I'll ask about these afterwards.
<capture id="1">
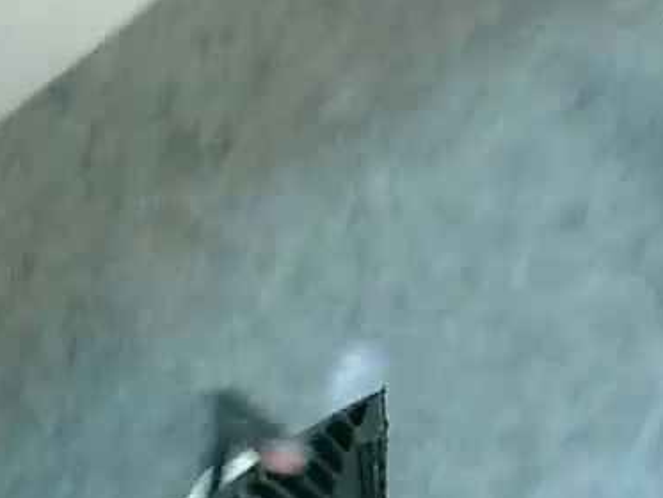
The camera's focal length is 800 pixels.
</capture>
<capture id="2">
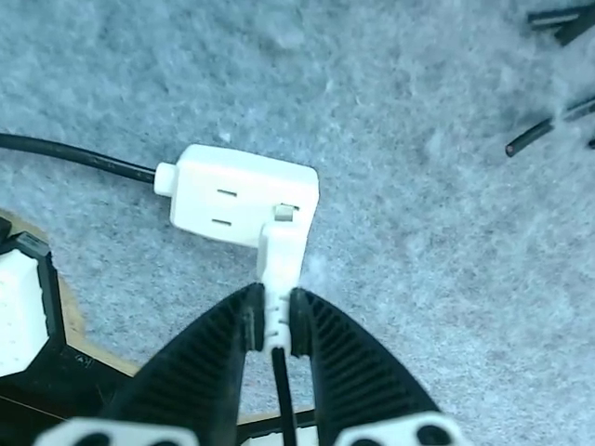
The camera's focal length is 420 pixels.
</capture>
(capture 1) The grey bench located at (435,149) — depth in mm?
276
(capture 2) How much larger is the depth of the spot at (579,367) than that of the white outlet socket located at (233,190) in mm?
68
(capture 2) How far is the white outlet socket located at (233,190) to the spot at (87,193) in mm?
63
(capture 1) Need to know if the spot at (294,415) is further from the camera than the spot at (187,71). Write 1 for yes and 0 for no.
0
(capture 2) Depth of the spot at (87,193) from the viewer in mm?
164
